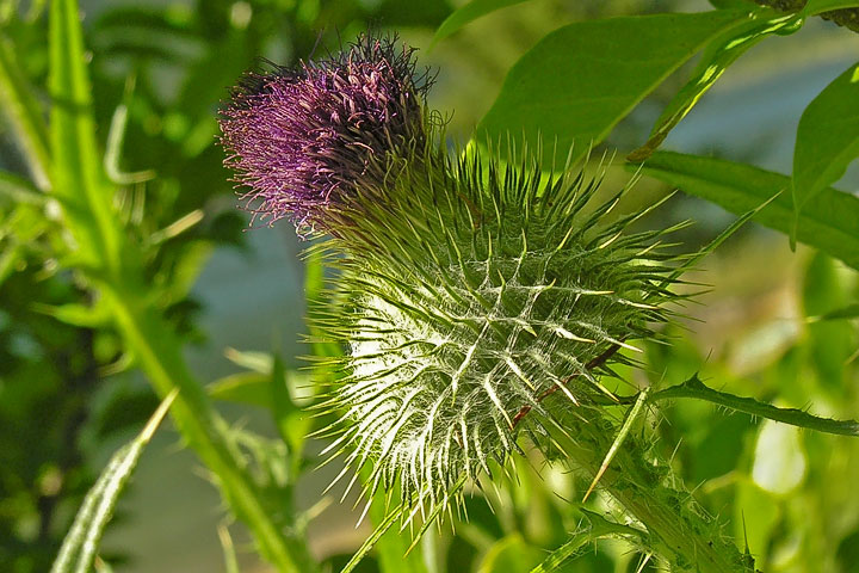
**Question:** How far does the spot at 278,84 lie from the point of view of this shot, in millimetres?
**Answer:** 132mm

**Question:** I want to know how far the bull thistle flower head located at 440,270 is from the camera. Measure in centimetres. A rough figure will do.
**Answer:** 13cm

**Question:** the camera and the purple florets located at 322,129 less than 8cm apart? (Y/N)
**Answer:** N

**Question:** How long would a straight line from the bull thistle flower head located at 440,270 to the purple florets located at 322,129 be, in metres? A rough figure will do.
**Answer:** 0.02m

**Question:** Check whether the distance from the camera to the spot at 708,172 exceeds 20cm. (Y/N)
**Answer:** N

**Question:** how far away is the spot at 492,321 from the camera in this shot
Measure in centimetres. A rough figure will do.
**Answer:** 12cm

